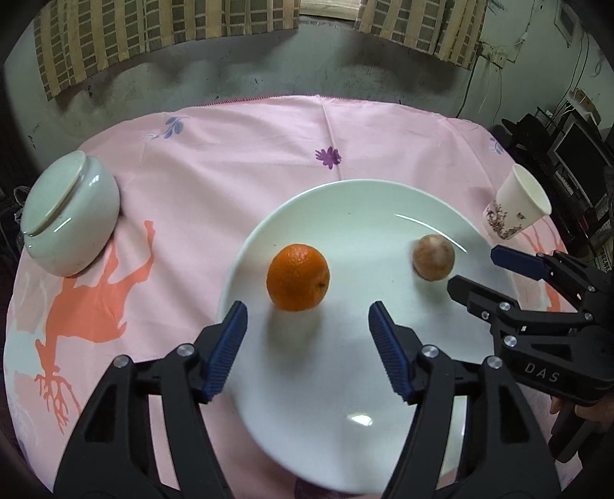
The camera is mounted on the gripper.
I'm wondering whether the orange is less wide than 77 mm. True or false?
True.
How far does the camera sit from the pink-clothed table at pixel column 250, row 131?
Somewhere near 272 mm.
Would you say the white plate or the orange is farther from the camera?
The white plate is further.
